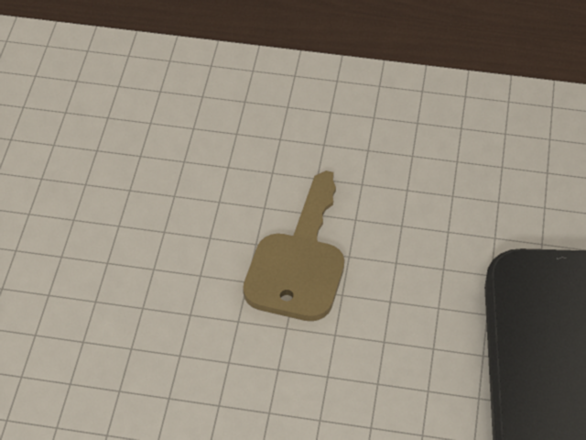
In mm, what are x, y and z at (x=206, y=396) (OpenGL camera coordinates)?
(-24, -49, -390)

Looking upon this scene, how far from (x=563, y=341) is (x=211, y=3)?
1.415 m

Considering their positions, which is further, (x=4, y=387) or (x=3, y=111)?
(x=3, y=111)

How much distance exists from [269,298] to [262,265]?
0.039 feet

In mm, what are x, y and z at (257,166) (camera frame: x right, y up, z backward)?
(-11, 17, -441)

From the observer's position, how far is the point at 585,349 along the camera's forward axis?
1.278 feet

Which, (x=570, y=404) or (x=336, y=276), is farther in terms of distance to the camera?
(x=336, y=276)

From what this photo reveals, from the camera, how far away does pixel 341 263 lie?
0.415 m

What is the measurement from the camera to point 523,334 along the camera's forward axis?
0.393m

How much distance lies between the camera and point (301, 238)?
42.0cm

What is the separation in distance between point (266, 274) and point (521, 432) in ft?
0.289

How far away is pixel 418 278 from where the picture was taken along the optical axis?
0.415 metres

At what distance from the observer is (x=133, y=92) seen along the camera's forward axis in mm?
461

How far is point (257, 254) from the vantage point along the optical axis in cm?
41.7

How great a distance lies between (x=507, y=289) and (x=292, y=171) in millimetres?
80

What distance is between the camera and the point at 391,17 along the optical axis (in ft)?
5.724

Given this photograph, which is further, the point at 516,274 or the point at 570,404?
the point at 516,274

